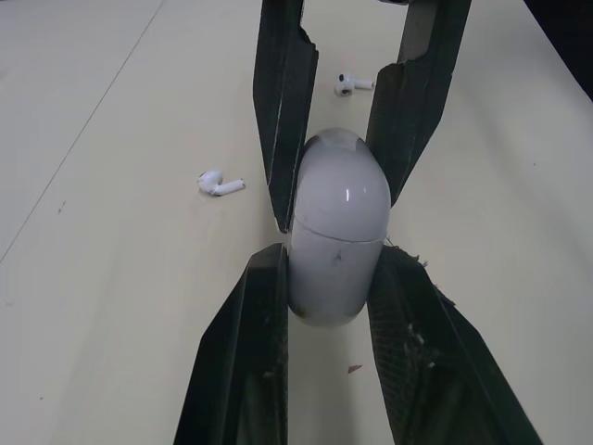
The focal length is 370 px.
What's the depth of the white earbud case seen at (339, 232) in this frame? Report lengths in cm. Somewhere near 7.4 cm.
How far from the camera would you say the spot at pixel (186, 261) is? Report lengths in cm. The depth is 21.1 cm.
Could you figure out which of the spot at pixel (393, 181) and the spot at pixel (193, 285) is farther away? The spot at pixel (193, 285), it's more distant.
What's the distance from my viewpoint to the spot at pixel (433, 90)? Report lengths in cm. Around 8.9 cm.
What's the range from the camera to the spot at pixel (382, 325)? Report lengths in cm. Approximately 7.4 cm.
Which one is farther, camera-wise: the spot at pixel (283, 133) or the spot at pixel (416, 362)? The spot at pixel (283, 133), by depth.
